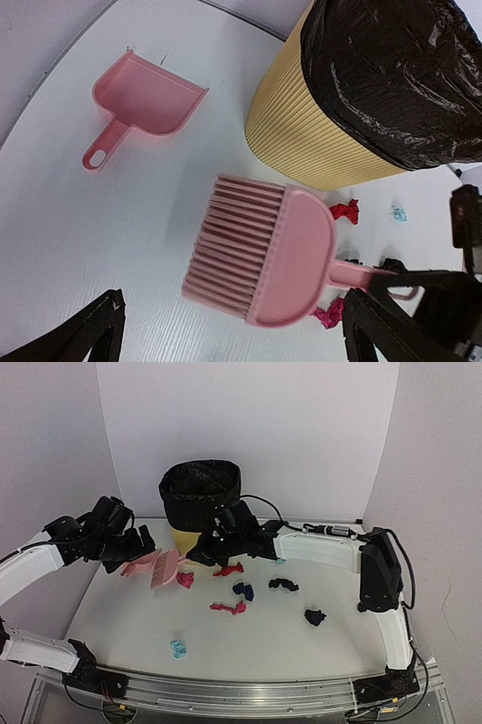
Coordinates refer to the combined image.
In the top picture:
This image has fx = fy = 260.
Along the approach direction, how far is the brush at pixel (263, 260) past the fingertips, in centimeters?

about 8.3 cm

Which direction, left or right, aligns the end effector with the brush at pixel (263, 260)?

right

